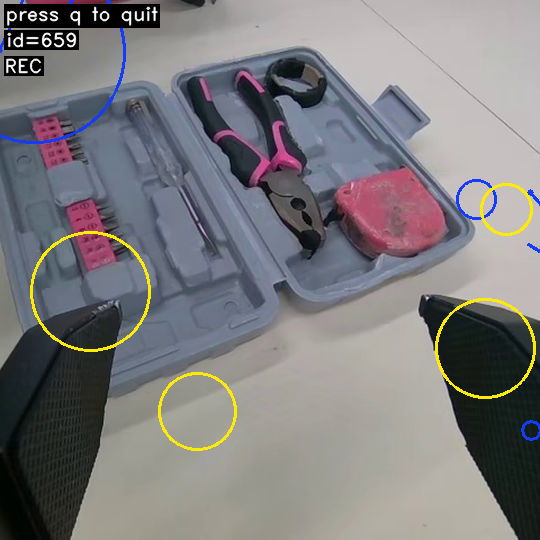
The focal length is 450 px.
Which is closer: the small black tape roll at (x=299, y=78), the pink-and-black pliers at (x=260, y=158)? pink-and-black pliers
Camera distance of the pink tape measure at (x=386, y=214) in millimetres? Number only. 255
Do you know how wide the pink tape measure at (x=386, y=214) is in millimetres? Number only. 59
